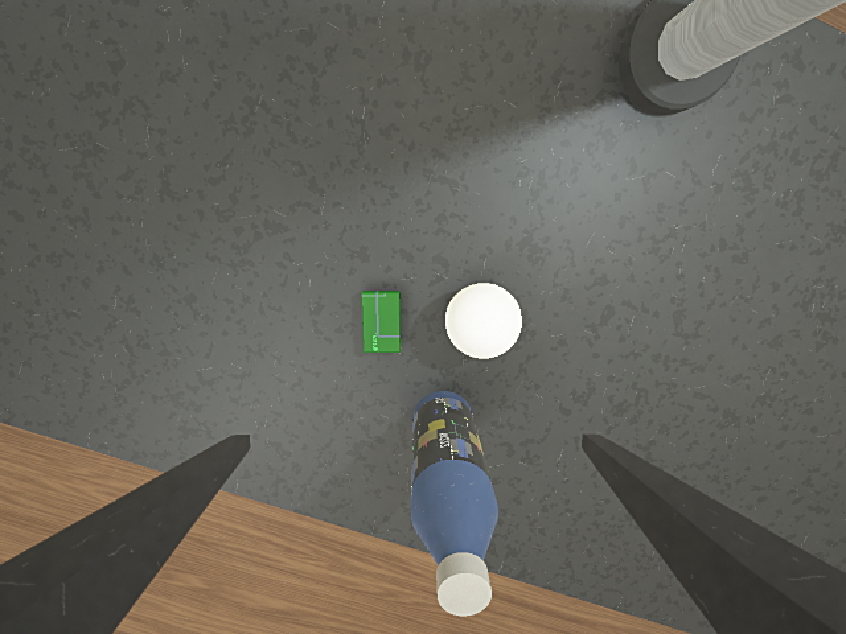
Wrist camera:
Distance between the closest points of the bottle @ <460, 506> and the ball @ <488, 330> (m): 0.054
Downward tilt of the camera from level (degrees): 76
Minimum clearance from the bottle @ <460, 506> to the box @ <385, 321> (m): 0.058
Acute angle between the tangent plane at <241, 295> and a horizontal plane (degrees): 0
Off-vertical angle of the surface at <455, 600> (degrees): 90
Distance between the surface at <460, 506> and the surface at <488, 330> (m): 0.129
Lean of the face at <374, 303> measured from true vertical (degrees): 90
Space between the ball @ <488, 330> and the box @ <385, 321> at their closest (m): 0.044
